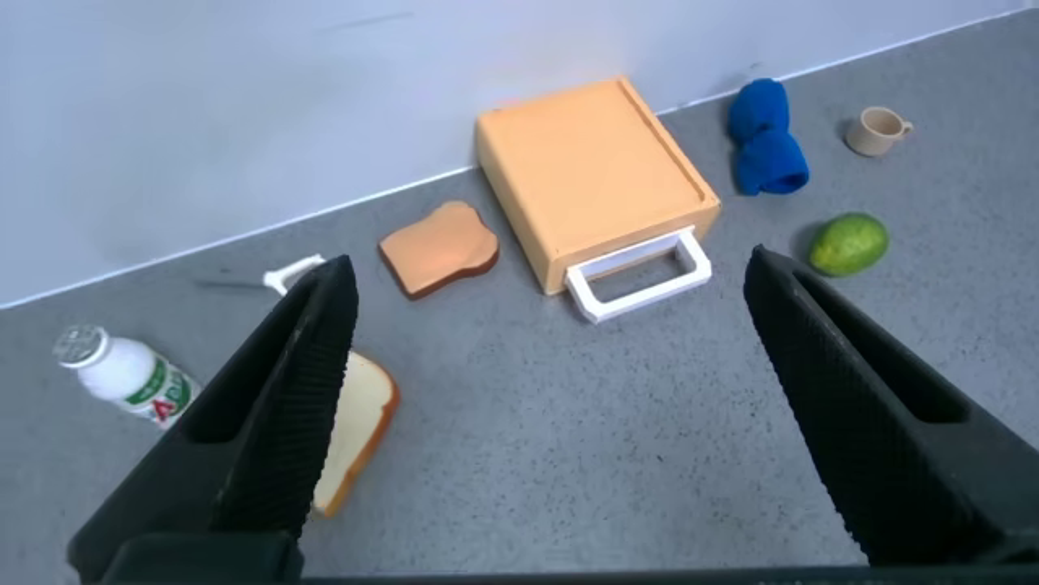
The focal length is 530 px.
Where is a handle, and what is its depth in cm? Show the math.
Pixel: (679, 241)
Opposite edges: (629, 247), (648, 302)
Size in the image = sqrt((648 - 629)**2 + (302 - 247)**2) = 58 px
Actual size ~ 6.2 cm
Distance = focal length * actual size / size in the image = 530 * 6.2 / 58 = 56.7 cm
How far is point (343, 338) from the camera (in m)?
0.108
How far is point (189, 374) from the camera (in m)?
0.520
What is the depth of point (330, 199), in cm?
61.0
